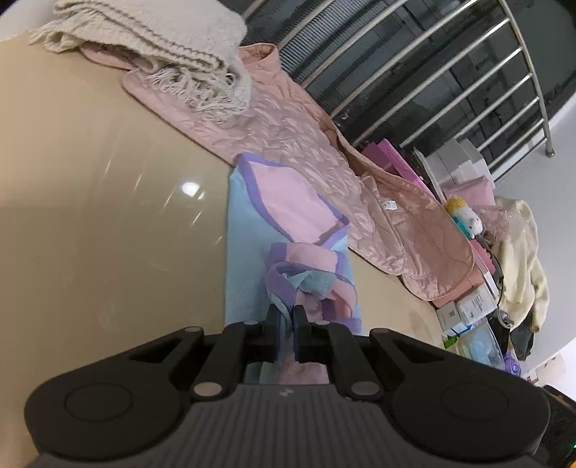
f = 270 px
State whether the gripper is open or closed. Closed on the cloth
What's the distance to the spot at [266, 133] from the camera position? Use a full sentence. The estimated depth of the spot at [266, 133] from the camera is 15.7 in.
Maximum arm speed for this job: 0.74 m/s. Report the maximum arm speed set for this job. The maximum arm speed is 0.74 m/s.
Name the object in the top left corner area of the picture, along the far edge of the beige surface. It is a cream patterned cloth with a fringed edge.
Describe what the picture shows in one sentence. A black gripper pinches a pink, blue and lavender cloth on a glossy beige surface, with other fabrics, a metal railing and assorted clutter behind it.
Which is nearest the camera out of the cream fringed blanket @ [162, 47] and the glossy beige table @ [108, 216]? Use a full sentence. In the depth comparison of the cream fringed blanket @ [162, 47] and the glossy beige table @ [108, 216], the closer one is the glossy beige table.
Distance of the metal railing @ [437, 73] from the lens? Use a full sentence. Measured from the camera, the metal railing @ [437, 73] is 24.9 in away.
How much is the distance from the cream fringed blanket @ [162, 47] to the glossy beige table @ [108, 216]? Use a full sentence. The 3D distance between the cream fringed blanket @ [162, 47] and the glossy beige table @ [108, 216] comes to 9.3 in.
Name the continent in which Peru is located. South America
